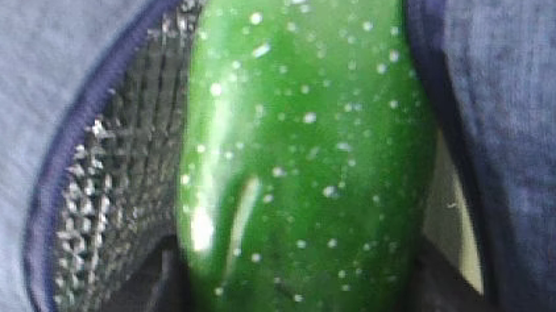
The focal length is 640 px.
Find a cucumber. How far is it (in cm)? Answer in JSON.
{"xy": [308, 152], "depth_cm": 8.7}
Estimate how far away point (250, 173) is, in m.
0.088
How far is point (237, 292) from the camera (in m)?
0.093
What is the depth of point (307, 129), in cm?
8.6
